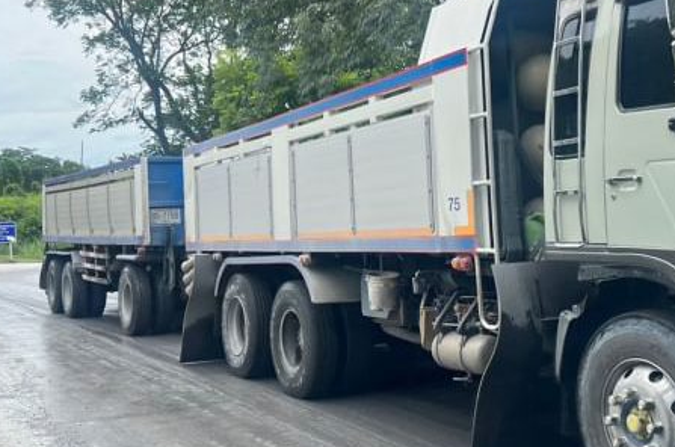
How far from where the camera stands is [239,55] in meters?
24.9

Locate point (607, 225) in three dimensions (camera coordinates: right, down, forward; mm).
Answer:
(1416, 12, 4876)

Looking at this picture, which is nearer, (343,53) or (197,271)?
(197,271)

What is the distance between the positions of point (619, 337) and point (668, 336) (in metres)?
0.30

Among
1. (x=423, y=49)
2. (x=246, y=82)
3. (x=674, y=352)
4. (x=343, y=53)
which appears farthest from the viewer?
(x=246, y=82)

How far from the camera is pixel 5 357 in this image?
12.2m

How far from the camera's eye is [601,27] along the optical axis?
498 cm

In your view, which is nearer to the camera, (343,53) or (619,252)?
(619,252)

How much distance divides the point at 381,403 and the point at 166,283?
20.2ft

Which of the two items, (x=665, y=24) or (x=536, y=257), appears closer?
(x=665, y=24)

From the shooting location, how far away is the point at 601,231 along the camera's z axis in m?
4.91

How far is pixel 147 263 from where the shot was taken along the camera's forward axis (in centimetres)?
1375

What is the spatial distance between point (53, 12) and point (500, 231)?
25853mm

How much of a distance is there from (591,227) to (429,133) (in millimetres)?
1640

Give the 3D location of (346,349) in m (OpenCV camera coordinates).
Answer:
(0.08, 1.14, 8.47)

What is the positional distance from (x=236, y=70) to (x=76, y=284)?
9961 mm

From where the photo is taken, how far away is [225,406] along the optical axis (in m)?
8.33

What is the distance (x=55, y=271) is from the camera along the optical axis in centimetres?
1827

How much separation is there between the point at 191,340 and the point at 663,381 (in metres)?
7.08

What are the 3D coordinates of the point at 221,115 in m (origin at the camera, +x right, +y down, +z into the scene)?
(-3.27, -3.04, 26.27)

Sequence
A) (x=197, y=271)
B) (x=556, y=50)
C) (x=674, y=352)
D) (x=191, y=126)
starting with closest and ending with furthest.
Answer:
(x=674, y=352), (x=556, y=50), (x=197, y=271), (x=191, y=126)

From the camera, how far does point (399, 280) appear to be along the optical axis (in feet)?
24.2

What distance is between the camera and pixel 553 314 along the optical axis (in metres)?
5.38
